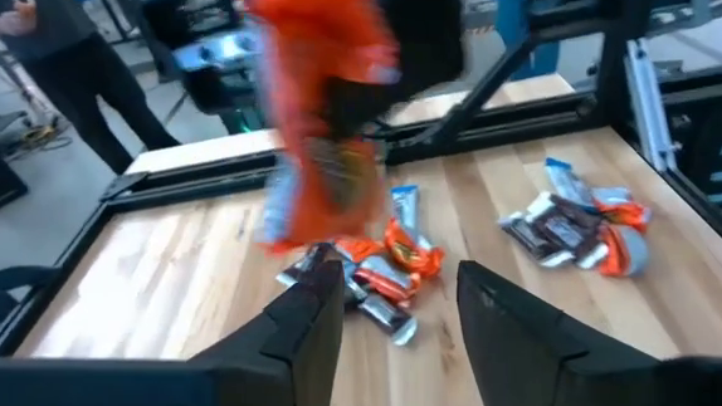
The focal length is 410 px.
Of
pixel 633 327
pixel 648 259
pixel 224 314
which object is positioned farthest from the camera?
pixel 224 314

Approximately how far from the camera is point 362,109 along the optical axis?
105 millimetres

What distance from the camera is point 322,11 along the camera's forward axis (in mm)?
86

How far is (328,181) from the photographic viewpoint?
0.101m

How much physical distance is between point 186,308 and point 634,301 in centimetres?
43.5

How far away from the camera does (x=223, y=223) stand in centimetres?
55.2

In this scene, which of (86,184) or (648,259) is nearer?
(648,259)

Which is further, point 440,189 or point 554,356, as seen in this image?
point 440,189

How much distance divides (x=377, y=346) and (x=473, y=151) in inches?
12.37

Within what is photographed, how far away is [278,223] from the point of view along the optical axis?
10.0cm

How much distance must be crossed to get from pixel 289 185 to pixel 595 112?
1.810 ft

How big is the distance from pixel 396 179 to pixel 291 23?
46.5cm

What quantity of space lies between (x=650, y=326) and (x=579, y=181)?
17.5 centimetres

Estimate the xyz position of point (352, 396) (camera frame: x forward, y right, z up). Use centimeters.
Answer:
(32.6, -0.7, -15.7)

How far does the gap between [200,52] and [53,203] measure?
10.516 ft

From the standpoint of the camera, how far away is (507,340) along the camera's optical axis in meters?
0.074

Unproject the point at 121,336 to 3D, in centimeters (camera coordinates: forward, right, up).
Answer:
(43.1, -25.5, -14.2)

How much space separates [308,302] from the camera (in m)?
0.078

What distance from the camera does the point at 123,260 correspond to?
533mm

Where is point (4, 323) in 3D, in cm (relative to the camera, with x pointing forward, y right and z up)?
(46.0, -40.4, -13.7)

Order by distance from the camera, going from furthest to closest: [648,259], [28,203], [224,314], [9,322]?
[28,203]
[9,322]
[224,314]
[648,259]

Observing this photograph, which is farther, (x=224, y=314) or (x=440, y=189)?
(x=440, y=189)

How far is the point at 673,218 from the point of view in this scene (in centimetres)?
39.5
